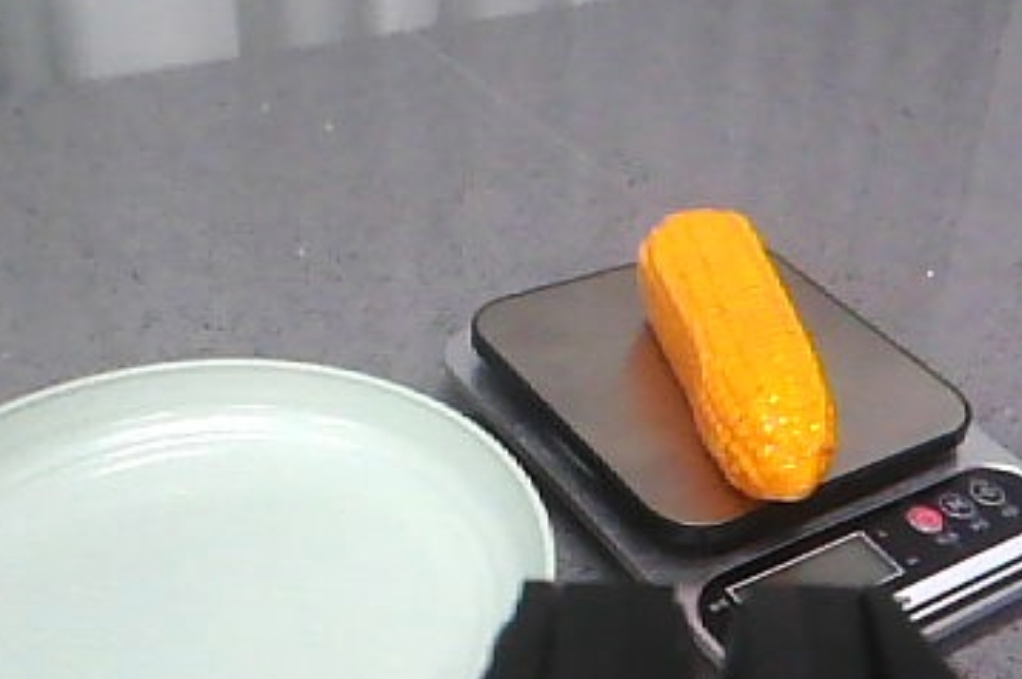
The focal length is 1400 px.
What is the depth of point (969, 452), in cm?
47.6
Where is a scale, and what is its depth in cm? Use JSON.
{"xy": [923, 509], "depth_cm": 44.7}
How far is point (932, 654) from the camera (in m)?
0.101
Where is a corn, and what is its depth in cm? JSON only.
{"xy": [726, 323], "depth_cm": 44.3}
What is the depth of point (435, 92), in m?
0.737
